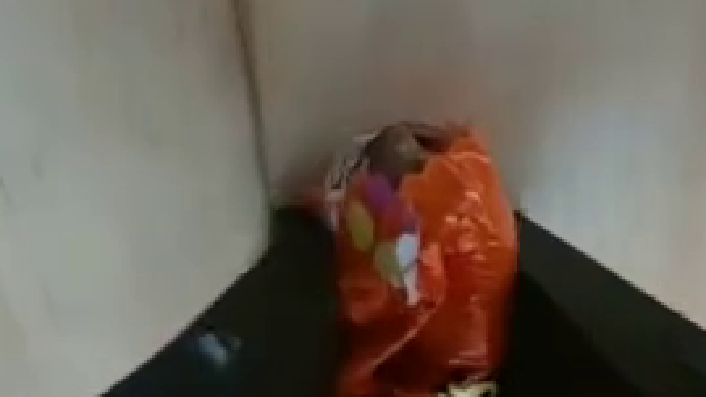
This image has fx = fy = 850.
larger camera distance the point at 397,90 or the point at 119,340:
point at 119,340
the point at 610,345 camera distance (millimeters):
72
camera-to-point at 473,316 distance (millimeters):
90
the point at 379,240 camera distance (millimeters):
89
